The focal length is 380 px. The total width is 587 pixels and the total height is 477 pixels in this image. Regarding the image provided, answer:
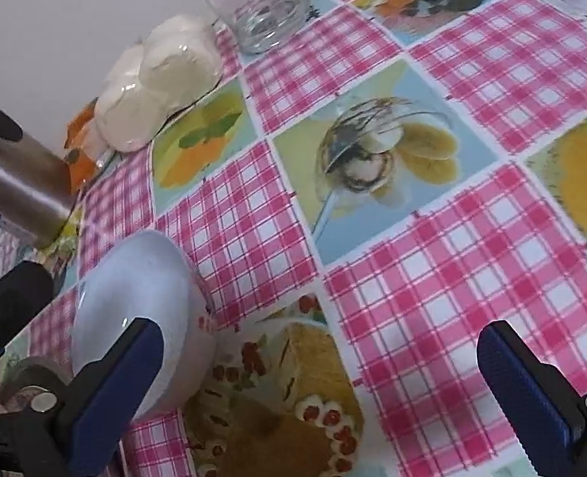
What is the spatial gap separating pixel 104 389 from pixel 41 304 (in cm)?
6.2

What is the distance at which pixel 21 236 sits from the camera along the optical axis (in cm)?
40.7

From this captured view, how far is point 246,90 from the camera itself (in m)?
0.32

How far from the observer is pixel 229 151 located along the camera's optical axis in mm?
296

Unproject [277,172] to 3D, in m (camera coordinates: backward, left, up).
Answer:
(-0.259, 0.011, 0.045)

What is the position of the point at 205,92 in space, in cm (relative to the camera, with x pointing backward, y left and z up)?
(-36.0, 9.1, 14.7)

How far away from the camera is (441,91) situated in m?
0.22

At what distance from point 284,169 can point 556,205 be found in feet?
0.56

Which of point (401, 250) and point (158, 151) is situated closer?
point (401, 250)

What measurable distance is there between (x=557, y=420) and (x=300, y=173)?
0.21 m

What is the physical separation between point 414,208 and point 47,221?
0.43 metres

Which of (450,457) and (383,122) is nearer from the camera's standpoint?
(450,457)

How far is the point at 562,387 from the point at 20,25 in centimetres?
65.1

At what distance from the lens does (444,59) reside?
8.96 inches

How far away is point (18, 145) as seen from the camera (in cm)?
36.8

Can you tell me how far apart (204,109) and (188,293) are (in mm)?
231

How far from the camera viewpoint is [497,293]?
157 mm

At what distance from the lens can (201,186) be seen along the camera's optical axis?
0.977 feet

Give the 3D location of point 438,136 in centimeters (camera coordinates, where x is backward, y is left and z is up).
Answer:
(-20.6, -8.5, 5.9)

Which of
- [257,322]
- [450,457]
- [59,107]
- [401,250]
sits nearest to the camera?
[450,457]

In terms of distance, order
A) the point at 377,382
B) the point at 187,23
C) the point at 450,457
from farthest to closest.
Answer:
the point at 187,23 → the point at 377,382 → the point at 450,457

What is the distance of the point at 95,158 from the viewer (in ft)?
1.30

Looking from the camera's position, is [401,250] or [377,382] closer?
[377,382]
